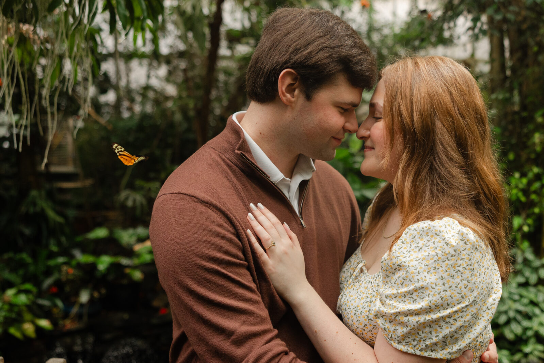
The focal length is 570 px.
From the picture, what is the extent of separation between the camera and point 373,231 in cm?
148

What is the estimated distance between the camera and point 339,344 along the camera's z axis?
3.90 ft

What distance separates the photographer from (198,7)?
4774mm

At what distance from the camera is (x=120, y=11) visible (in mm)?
1726

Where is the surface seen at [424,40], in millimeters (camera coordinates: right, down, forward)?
(1133, -1044, 4237)

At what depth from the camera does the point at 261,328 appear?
1.11m

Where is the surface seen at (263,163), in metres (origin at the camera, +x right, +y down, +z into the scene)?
(-0.02, -0.04, 1.36)

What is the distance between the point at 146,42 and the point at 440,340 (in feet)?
20.4

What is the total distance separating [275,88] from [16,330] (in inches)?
133

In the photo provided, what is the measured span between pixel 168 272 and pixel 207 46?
589 centimetres

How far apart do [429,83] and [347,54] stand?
211mm

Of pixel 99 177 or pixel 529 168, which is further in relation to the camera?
pixel 99 177

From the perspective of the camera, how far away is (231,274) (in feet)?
3.68

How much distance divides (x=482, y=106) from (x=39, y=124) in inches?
46.3

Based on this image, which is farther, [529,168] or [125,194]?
[125,194]

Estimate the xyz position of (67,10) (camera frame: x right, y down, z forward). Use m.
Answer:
(-0.59, -0.50, 1.76)

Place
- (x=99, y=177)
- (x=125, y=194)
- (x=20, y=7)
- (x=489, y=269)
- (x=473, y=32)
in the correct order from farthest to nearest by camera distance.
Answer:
1. (x=99, y=177)
2. (x=125, y=194)
3. (x=473, y=32)
4. (x=20, y=7)
5. (x=489, y=269)

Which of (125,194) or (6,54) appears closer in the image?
(6,54)

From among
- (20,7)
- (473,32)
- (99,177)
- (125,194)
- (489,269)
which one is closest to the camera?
(489,269)

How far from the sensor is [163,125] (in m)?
6.47

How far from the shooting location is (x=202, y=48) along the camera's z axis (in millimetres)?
4747

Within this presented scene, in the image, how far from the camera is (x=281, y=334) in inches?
49.4

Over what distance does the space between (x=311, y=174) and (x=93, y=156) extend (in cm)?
553
